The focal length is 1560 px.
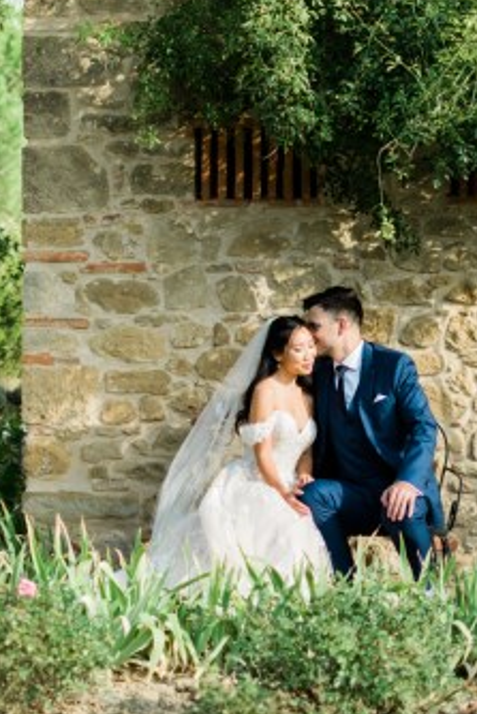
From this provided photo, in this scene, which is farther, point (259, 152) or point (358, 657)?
point (259, 152)

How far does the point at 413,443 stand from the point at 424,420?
0.15m

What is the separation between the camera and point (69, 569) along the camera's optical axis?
5.47m

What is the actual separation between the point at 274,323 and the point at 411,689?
2.50 metres

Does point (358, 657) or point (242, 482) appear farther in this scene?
point (242, 482)

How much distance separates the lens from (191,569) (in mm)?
6429

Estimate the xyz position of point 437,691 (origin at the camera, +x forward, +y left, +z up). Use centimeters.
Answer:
(474, -60, -100)

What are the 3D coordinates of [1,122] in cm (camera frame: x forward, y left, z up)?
(2949, 451, 445)

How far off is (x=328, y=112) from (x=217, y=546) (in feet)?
6.13

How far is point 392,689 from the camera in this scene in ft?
14.6

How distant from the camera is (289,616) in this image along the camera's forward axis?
478cm

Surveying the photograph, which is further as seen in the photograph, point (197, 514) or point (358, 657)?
point (197, 514)

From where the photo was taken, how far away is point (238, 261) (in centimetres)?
717

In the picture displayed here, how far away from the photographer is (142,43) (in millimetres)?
6878

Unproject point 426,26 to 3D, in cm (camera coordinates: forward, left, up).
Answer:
(642, -77, 135)

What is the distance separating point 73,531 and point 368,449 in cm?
146

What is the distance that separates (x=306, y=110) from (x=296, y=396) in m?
1.24

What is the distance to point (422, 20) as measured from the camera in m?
6.39

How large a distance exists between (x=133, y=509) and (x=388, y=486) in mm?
1242

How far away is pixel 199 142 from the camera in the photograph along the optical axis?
7.13 m

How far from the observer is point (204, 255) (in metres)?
7.16
